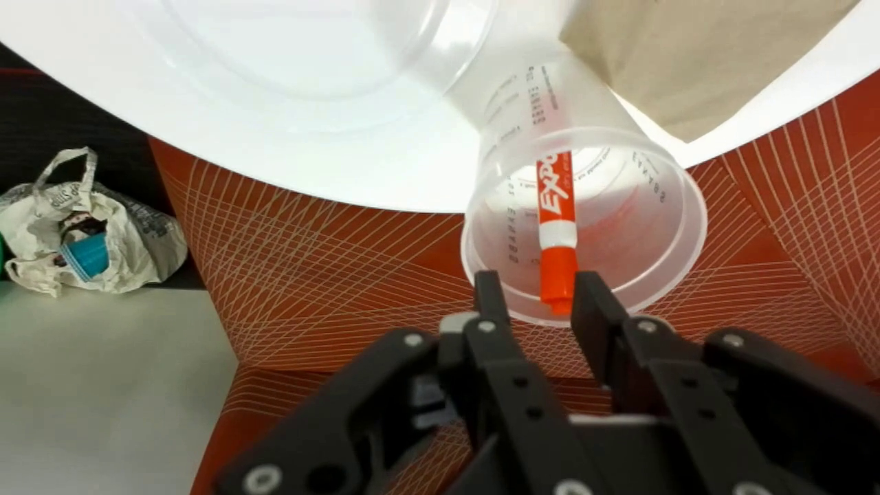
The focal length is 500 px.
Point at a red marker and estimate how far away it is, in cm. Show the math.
Location: (557, 227)
Endpoints: (539, 233), (577, 232)
Apparent size = √((577 − 539)² + (233 − 232)²) = 38 px
Physical size ≈ 1.6 cm
Distance from the camera = focal length × physical size / apparent size = 500 × 1.6 / 38 = 21.1 cm
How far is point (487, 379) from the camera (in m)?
0.098
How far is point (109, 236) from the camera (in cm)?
109.9
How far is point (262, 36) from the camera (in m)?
0.250
